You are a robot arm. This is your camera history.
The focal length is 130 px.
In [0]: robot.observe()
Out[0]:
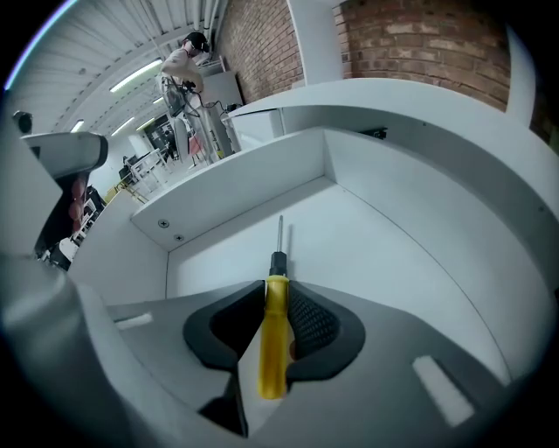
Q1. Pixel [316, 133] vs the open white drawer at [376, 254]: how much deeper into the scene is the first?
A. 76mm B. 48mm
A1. B

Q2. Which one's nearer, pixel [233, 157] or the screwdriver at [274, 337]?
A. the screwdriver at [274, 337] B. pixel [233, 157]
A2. A

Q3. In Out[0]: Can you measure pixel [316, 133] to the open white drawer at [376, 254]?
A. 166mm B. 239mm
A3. A

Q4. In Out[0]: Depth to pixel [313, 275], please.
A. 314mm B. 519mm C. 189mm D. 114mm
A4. D

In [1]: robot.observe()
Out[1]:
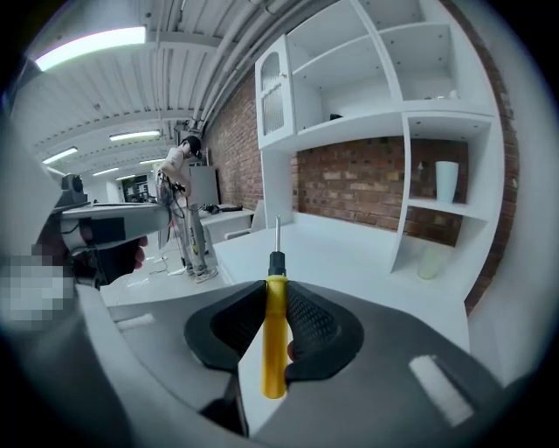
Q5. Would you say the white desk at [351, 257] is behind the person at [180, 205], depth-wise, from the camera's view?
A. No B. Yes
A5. A

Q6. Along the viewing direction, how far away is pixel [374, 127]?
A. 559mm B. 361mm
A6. B

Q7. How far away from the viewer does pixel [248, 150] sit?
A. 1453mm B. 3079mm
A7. A

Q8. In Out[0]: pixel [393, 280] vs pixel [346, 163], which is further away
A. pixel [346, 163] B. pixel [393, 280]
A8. A

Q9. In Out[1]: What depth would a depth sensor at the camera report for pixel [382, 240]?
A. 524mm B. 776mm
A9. A

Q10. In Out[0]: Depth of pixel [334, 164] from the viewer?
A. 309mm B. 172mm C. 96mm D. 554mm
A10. B

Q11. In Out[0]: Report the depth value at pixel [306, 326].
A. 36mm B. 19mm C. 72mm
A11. C

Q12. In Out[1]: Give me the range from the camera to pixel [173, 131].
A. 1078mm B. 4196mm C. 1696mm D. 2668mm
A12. D

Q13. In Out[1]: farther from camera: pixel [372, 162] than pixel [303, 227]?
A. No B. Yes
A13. A

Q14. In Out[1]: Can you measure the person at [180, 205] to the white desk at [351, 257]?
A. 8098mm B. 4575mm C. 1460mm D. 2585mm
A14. C

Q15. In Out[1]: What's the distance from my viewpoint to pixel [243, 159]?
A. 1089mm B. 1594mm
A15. B

